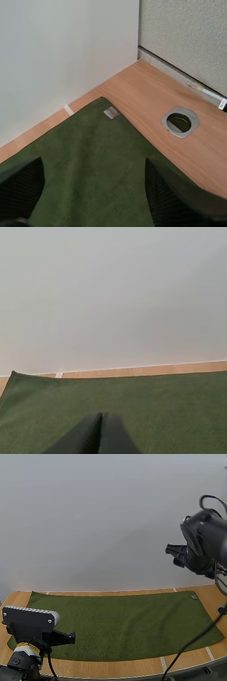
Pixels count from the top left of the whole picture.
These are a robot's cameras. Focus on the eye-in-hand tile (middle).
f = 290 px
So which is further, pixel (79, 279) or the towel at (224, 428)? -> pixel (79, 279)
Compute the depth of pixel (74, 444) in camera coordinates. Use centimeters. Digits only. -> 8.8
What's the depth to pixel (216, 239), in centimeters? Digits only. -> 40.5
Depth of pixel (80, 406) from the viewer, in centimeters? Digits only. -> 40.2
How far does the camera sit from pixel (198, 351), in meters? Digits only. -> 0.480
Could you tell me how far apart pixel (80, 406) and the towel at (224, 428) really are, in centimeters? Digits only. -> 19.5
